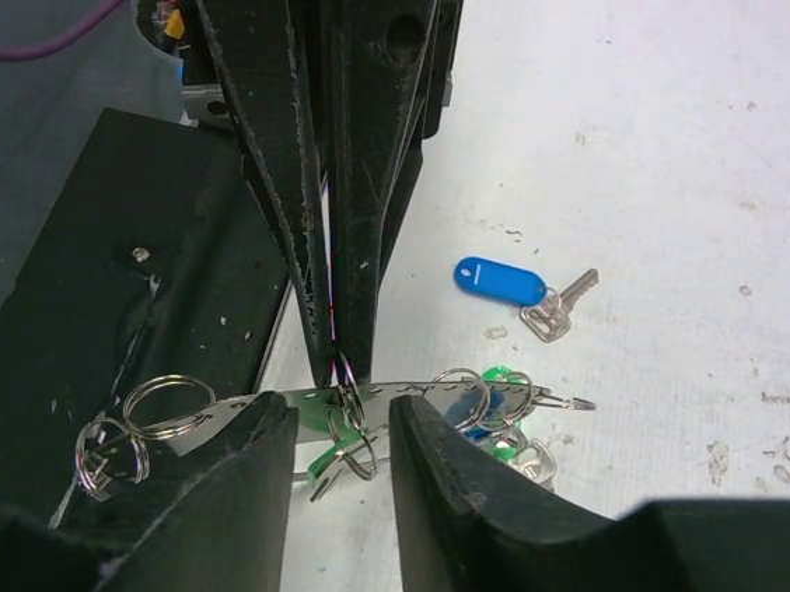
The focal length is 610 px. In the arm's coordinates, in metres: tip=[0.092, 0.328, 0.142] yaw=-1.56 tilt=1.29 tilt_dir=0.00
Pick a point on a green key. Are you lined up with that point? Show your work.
Green key: pixel (322, 463)
Where the gripper would land if lowered straight down: (339, 421)
Gap right in the image ≈ -0.005 m
Gap up in the image ≈ 0.015 m (measured in the arm's xy plane; from this camera angle, the point appears below the landing spot)
Image right, in the arm's axes = (cos(yaw), sin(yaw)) = (cos(-1.56), sin(-1.56)) = (0.011, -1.000)
Image up, in the arm's axes = (-sin(yaw), cos(yaw)) = (1.000, 0.011)
Move = gap right * image right + gap up * image up = -0.005 * (0.011, -1.000) + 0.015 * (1.000, 0.011) = (0.015, 0.005) m
New position = tip + move = (0.092, 0.328) + (0.015, 0.005) = (0.107, 0.333) m
Length of the move = sqrt(0.015^2 + 0.005^2) = 0.016 m
Lined up (within 0.02 m)? 0.016 < 0.02, so yes
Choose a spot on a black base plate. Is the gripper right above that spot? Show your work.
Black base plate: pixel (115, 279)
Where the gripper would land if lowered straight down: (339, 421)
Gap right in the image ≈ -0.113 m
Gap up in the image ≈ 0.108 m
Image right, in the arm's axes = (cos(yaw), sin(yaw)) = (cos(-1.56), sin(-1.56)) = (0.011, -1.000)
Image up, in the arm's axes = (-sin(yaw), cos(yaw)) = (1.000, 0.011)
Move = gap right * image right + gap up * image up = -0.113 * (0.011, -1.000) + 0.108 * (1.000, 0.011) = (0.107, 0.114) m
New position = tip + move = (0.092, 0.328) + (0.107, 0.114) = (0.199, 0.442) m
Length of the move = sqrt(0.107^2 + 0.114^2) = 0.156 m
Lined up (within 0.02 m)? 0.156 >= 0.02, so no
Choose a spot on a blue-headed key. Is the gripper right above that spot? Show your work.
Blue-headed key: pixel (503, 279)
Where the gripper would land if lowered straight down: (339, 421)
Gap right in the image ≈ 0.088 m
Gap up in the image ≈ 0.114 m
Image right, in the arm's axes = (cos(yaw), sin(yaw)) = (cos(-1.56), sin(-1.56)) = (0.011, -1.000)
Image up, in the arm's axes = (-sin(yaw), cos(yaw)) = (1.000, 0.011)
Move = gap right * image right + gap up * image up = 0.088 * (0.011, -1.000) + 0.114 * (1.000, 0.011) = (0.115, -0.087) m
New position = tip + move = (0.092, 0.328) + (0.115, -0.087) = (0.207, 0.241) m
Length of the move = sqrt(0.115^2 + (-0.087)^2) = 0.144 m
Lined up (within 0.02 m)? 0.144 >= 0.02, so no
